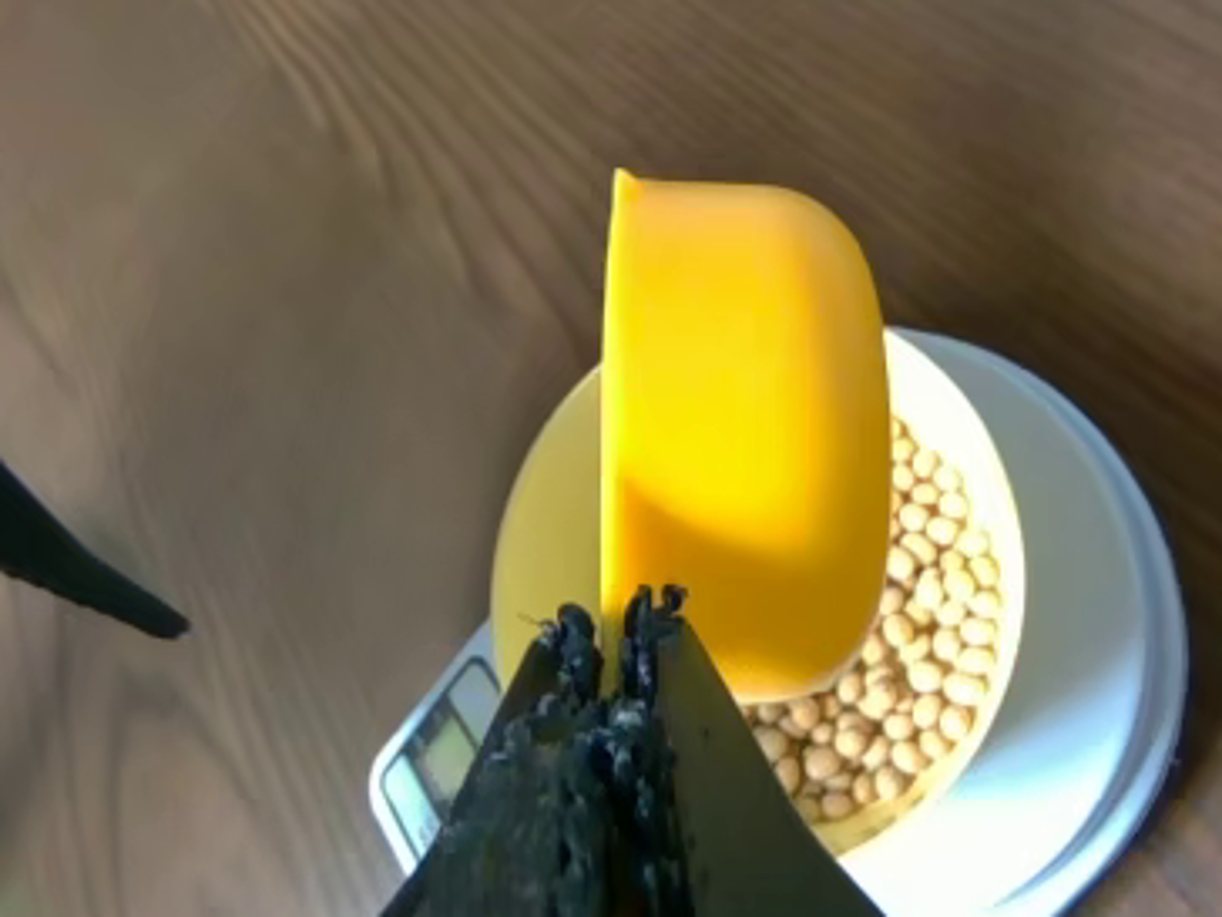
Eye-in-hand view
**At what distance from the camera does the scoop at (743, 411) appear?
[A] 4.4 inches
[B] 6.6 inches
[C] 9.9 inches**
[A] 4.4 inches

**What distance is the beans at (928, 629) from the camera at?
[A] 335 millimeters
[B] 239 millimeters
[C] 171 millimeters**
[B] 239 millimeters

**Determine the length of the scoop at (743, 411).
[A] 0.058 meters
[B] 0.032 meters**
[A] 0.058 meters

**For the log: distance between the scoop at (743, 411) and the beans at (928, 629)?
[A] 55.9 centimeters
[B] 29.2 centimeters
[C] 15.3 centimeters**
[C] 15.3 centimeters

